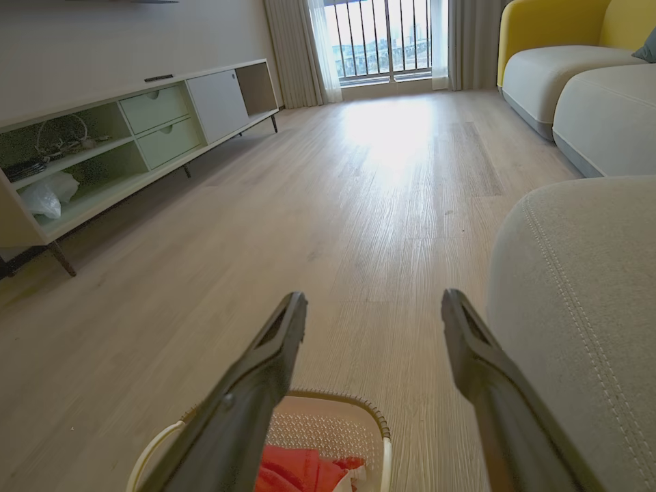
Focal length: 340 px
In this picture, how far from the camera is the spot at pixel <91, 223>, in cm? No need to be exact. I'd say 169 centimeters.
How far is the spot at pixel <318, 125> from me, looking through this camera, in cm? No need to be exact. I'd estimate 259 centimeters.
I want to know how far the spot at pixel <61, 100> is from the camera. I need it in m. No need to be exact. It's 1.48 meters away.
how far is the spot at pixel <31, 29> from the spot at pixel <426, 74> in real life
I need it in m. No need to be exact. It comes to 2.80 meters.
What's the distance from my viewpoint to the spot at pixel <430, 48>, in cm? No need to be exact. Depth: 299 centimeters.
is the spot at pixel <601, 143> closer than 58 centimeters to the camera No
